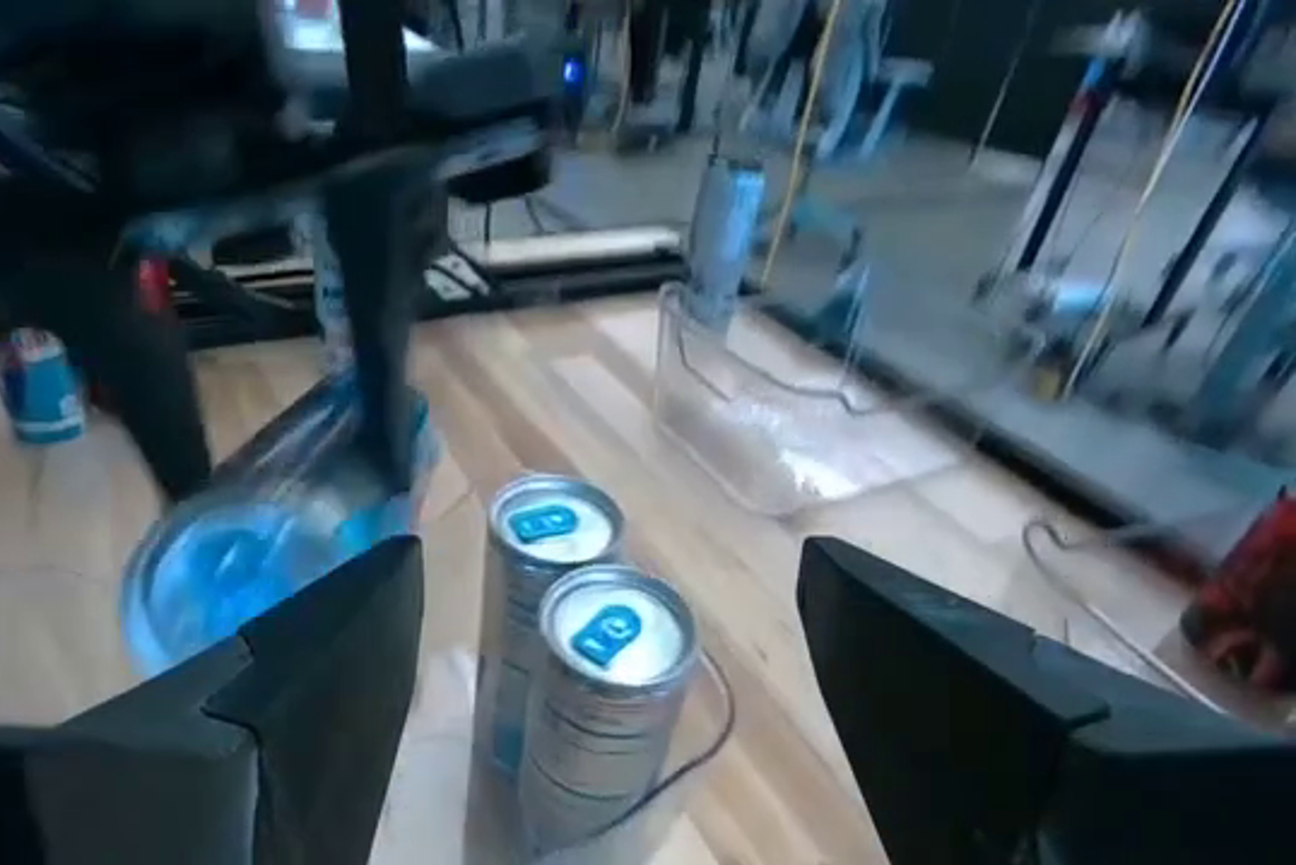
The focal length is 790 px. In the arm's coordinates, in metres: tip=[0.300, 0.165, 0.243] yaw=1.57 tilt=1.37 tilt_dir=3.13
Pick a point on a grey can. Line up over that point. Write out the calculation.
Grey can: at (555, 519)
Spot straight below the gripper: below the image
Gap right in the image ≈ 0.000 m
Gap up in the image ≈ 0.151 m
Image right, in the arm's axes = (cos(yaw), sin(yaw)) = (cos(1.57), sin(1.57)) = (0.001, 1.000)
Image up, in the arm's axes = (-sin(yaw), cos(yaw)) = (-1.000, 0.001)
Move = gap right · image right + gap up · image up = 0.000 · (0.001, 1.000) + 0.151 · (-1.000, 0.001) = (-0.151, 0.000) m
New position = tip + move = (0.300, 0.165) + (-0.151, 0.000) = (0.149, 0.165) m
Length of the move = √((-0.151)² + 0.000²) = 0.151 m
Lined up before moving (within 0.02 m)? 0.151 ≥ 0.02, so no
